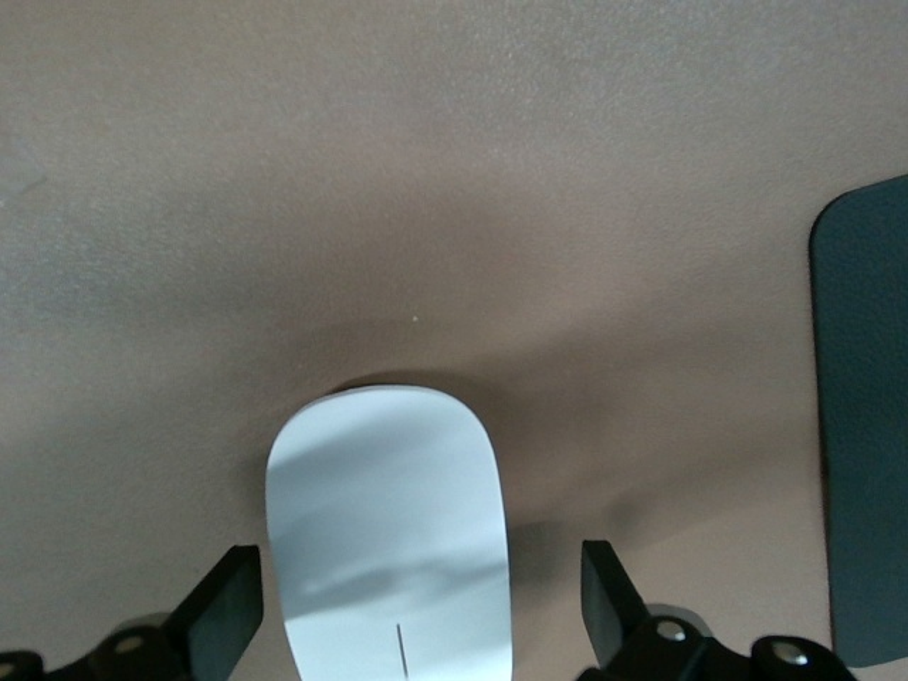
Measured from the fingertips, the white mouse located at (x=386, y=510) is 3.6 cm away.
